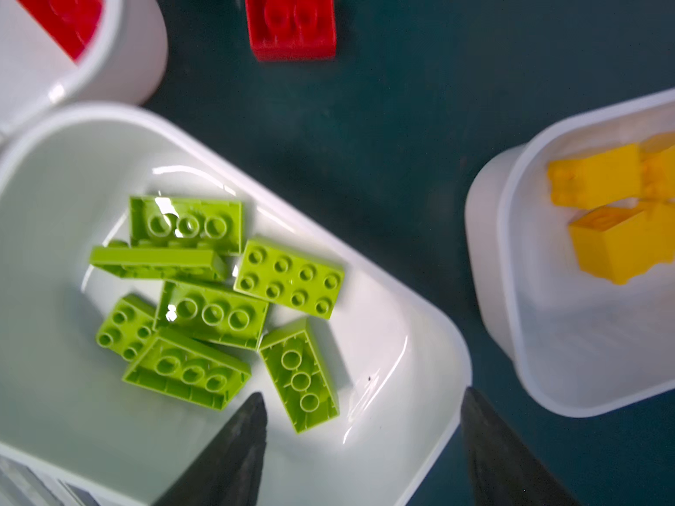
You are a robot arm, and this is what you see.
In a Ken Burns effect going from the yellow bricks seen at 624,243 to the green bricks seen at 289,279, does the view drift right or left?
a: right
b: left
b
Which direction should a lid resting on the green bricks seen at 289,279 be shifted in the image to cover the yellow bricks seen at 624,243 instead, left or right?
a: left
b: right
b
